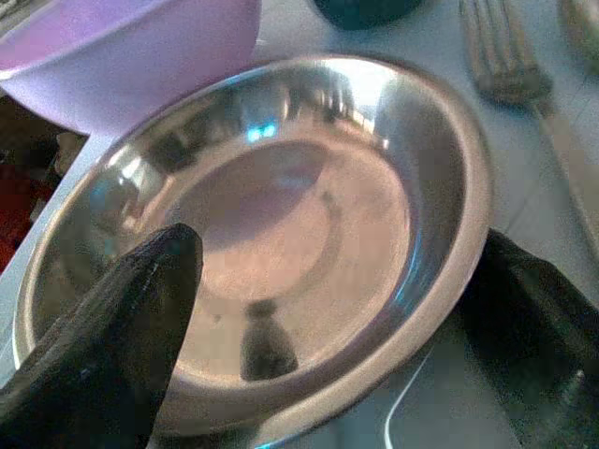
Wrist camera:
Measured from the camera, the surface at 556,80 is 0.128m away.
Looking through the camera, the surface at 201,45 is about 0.156m away.
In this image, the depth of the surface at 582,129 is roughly 0.113m.
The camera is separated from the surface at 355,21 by 0.181m.
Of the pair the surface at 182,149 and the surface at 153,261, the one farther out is the surface at 182,149.
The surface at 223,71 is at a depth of 0.175m.
